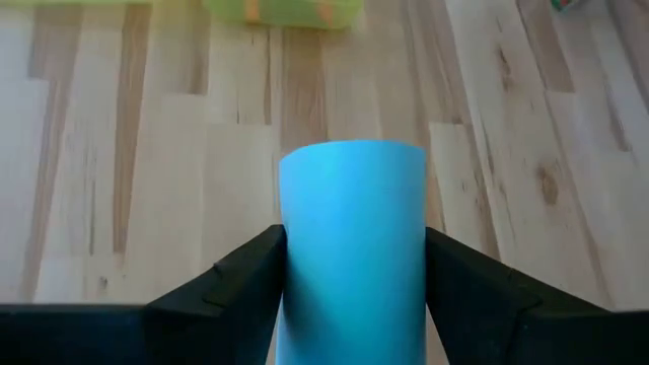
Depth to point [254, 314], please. ~7.3 centimeters
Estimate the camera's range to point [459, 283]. ~7.8 centimeters
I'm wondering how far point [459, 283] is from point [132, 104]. ~23.7 centimeters
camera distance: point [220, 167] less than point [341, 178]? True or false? false
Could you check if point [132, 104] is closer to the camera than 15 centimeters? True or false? false
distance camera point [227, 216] ~21.9 centimeters
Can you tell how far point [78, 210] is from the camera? ~20.0 centimeters
